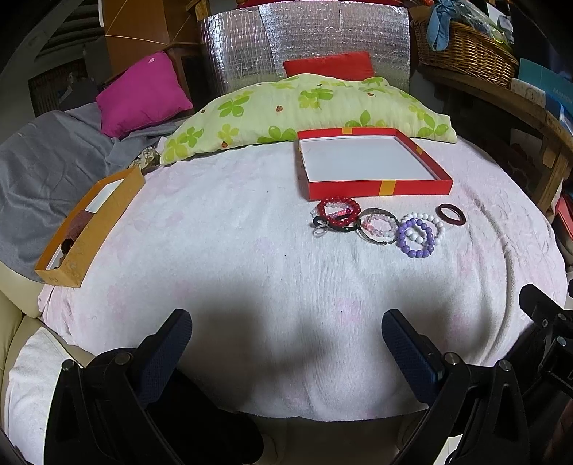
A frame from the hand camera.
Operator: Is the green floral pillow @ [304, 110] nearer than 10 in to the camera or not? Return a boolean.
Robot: False
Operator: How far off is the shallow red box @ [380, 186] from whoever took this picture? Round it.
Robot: Roughly 13 in.
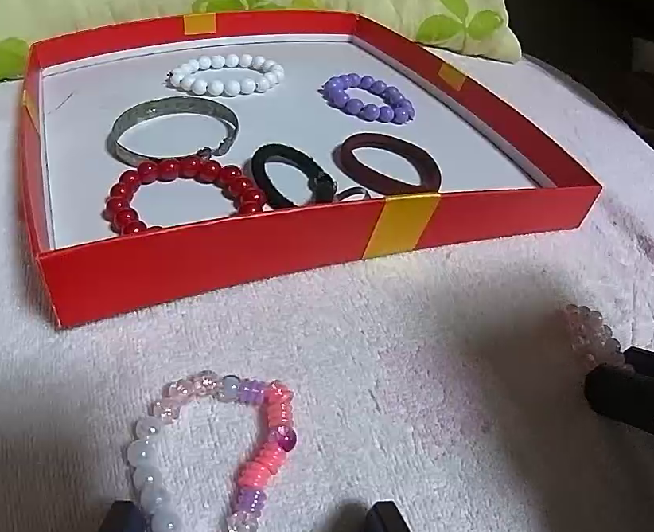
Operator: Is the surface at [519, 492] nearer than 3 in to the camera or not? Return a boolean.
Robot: False
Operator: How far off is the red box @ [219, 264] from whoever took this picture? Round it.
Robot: Roughly 6 in.
